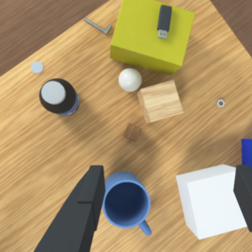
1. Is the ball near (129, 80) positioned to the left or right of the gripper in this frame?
Left.
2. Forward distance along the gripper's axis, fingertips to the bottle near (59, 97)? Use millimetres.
226 millimetres.
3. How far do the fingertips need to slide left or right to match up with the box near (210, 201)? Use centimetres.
Right: 8.4 centimetres.
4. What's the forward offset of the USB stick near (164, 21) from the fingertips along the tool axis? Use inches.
12.9 inches.
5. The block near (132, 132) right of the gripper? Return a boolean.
False
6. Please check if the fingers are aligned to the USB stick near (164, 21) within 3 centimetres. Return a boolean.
False
